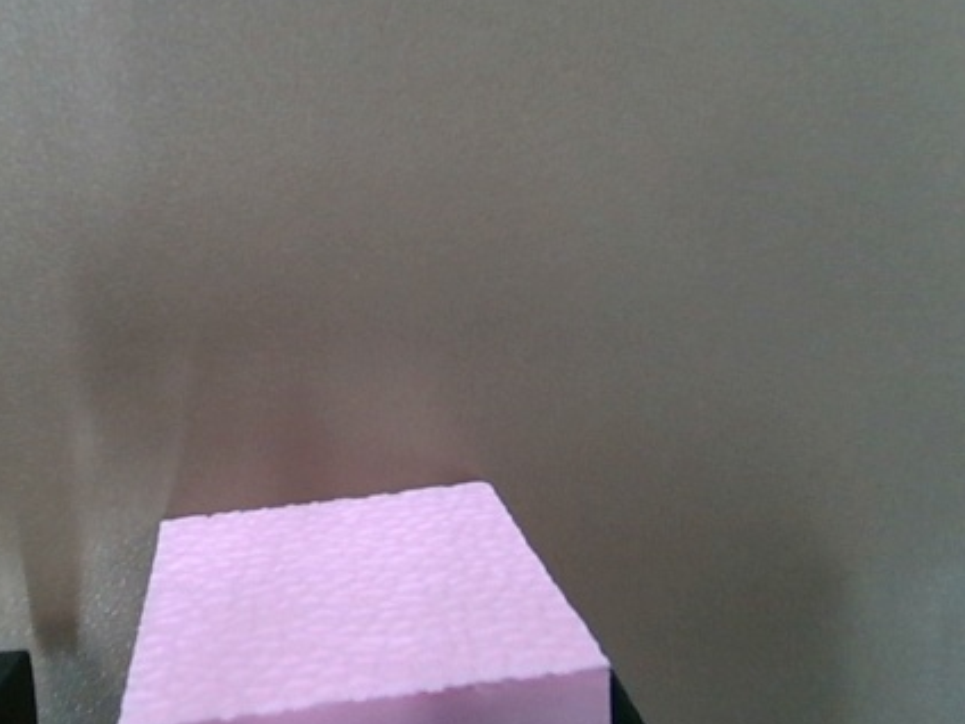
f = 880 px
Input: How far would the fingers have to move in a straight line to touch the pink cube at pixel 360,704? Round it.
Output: about 7 centimetres
